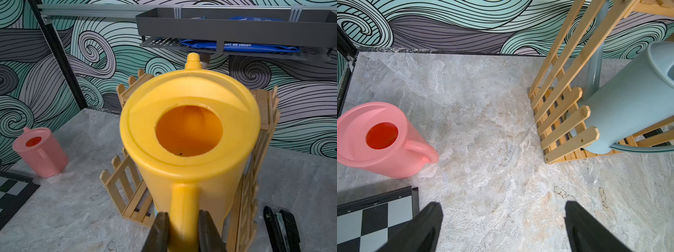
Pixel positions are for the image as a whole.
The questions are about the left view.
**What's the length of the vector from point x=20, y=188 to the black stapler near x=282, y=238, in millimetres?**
672

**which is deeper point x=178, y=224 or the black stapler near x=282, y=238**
black stapler near x=282, y=238

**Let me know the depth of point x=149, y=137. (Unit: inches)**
4.2

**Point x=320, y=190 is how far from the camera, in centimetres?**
44.3

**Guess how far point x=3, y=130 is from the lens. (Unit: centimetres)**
63.8

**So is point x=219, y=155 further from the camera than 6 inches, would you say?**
no

